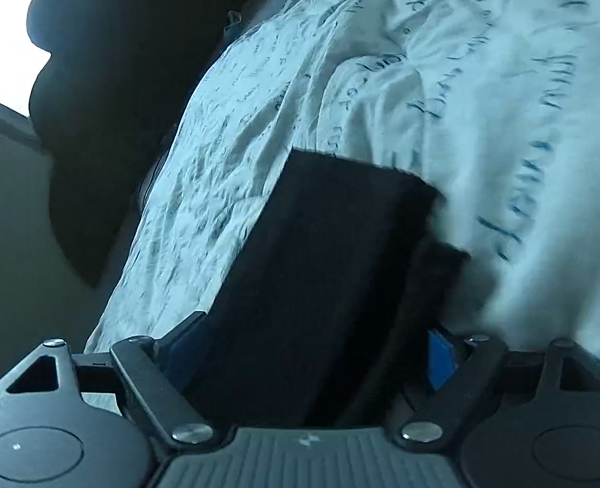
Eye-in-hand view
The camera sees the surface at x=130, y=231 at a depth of 1325 millimetres.
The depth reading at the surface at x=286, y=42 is 386 millimetres.
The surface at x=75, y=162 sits 1169 millimetres from the camera.
